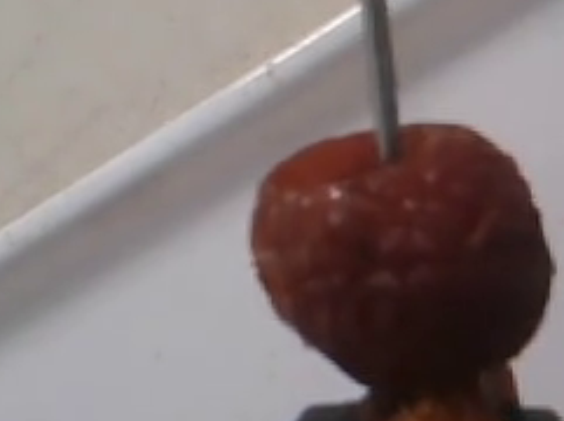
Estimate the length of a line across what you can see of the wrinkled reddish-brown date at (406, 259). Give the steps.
Real size ≈ 2.7 cm
Edges: (268, 290), (542, 229)
Size in the image = √((542 - 268)² + (290 - 229)²) = 281 px
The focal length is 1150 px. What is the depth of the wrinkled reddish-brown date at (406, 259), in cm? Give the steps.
Depth = focal length × real size / size in the image = 1150 × 2.7 / 281 = 11.0 cm
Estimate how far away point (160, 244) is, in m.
0.254
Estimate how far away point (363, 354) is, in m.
0.106
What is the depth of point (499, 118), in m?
0.241
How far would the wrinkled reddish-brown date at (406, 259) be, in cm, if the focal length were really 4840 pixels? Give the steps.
Depth = focal length × real size / size in the image = 4840 × 2.7 / 281 = 46.5 cm
